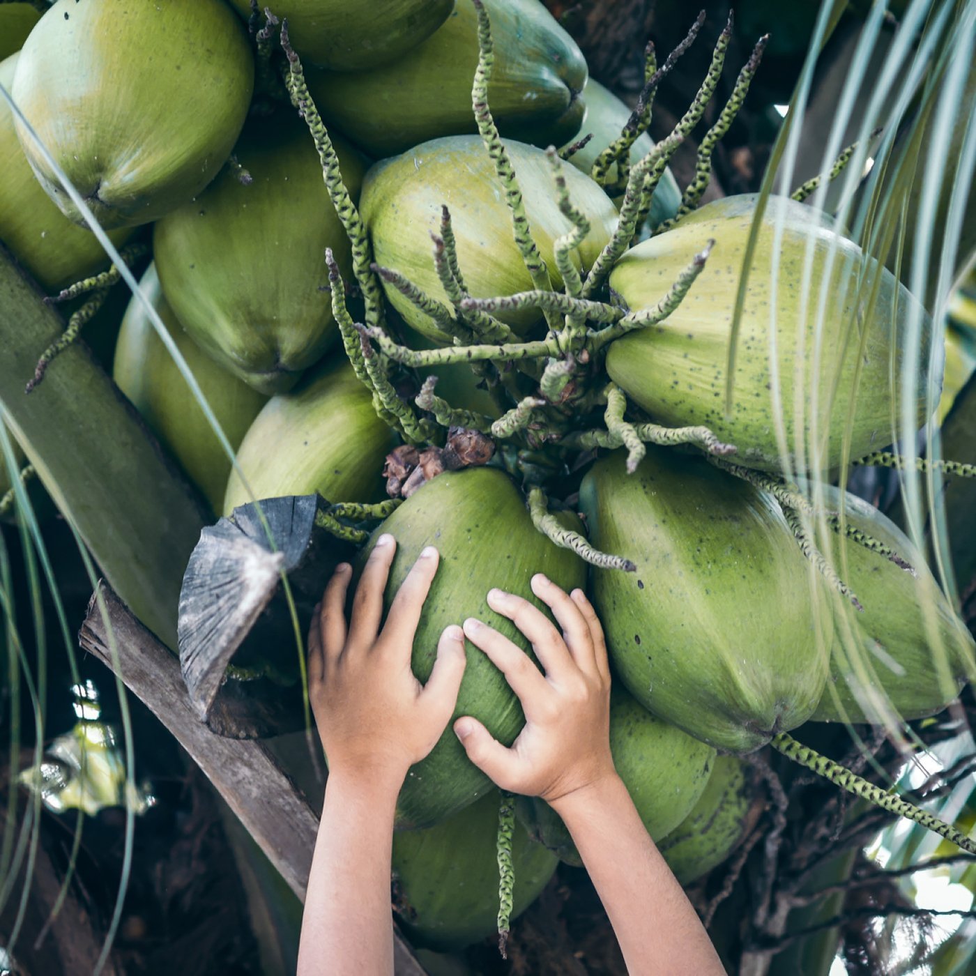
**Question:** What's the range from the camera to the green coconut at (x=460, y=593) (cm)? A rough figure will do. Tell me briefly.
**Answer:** 81 centimetres from the camera.

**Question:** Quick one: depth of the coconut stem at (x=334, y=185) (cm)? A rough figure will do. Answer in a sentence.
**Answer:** I'd estimate 78 centimetres.

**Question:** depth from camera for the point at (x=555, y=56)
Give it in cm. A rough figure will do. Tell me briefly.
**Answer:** 91 centimetres.

